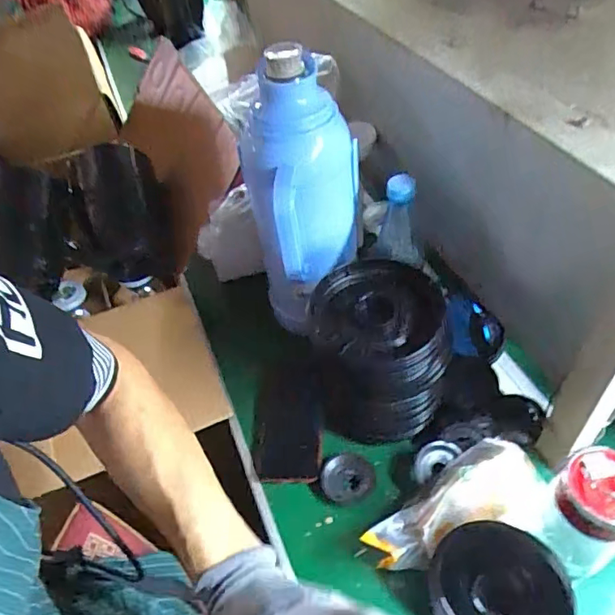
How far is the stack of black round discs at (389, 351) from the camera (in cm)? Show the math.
Edges: (380, 258), (380, 443)
Real size ≈ 20.9 cm
Apparent size = 443 - 258 = 185 px
Focal length ≈ 530 px
Distance from the camera = focal length * real size / apparent size = 530 * 20.9 / 185 = 59.9 cm
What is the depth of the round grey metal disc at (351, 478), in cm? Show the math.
Edges: (318, 478), (376, 478)
Real size ≈ 6.4 cm
Apparent size = 376 - 318 = 58 px
Distance from the camera = focal length * real size / apparent size = 530 * 6.4 / 58 = 58.5 cm
